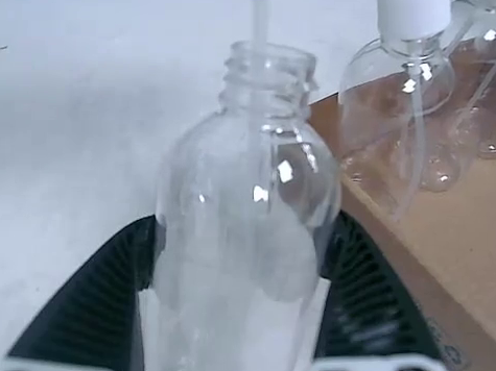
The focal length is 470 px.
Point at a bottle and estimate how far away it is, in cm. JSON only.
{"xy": [397, 81], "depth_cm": 16.4}
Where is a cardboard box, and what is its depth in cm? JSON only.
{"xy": [476, 250], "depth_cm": 22.6}
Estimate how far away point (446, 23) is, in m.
0.143
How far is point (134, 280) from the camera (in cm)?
10.9
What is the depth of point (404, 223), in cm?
23.6
